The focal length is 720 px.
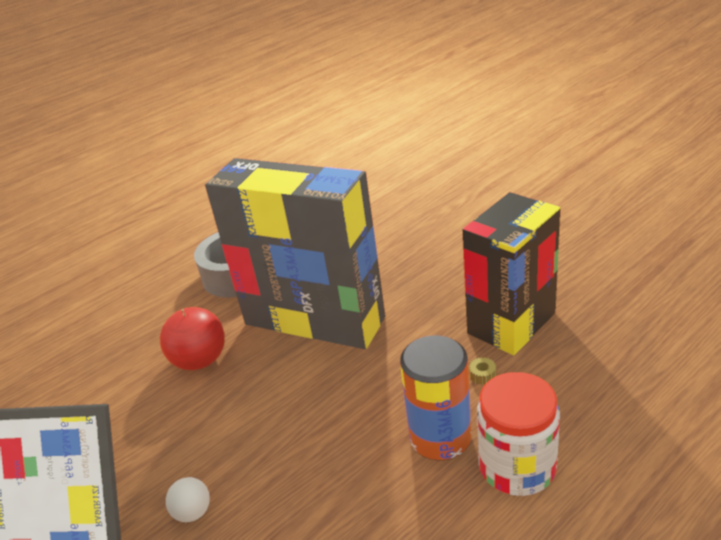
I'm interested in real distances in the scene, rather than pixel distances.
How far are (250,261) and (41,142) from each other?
2.960ft

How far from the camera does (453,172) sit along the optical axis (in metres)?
1.23

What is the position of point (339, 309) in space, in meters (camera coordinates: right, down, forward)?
(-0.026, 0.048, 0.873)

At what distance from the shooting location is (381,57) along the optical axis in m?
1.71

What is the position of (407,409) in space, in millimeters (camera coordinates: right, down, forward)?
(48, 142, 729)

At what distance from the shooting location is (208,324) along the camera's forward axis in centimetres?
87.7

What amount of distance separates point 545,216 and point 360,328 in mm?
257

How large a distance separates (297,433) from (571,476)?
29.4 centimetres

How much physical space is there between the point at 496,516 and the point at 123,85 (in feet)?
4.82

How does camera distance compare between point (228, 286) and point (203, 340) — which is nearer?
point (203, 340)

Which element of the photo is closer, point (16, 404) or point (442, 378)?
point (442, 378)

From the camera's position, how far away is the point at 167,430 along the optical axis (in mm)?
831

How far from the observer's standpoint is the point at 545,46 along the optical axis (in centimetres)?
163.7

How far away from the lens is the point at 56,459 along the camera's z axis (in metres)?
0.63

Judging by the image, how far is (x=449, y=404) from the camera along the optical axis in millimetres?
697

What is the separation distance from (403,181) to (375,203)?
0.08 m

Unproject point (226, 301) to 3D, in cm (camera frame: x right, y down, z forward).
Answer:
(-18.9, 4.5, 101.4)

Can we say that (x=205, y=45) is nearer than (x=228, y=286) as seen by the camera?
No

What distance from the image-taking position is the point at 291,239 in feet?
2.74

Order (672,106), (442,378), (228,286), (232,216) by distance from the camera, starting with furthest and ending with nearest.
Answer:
(672,106) > (228,286) > (232,216) > (442,378)

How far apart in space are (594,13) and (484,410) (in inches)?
55.77

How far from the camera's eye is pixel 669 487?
0.69 m

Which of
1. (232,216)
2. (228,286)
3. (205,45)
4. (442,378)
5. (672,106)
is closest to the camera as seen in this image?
(442,378)
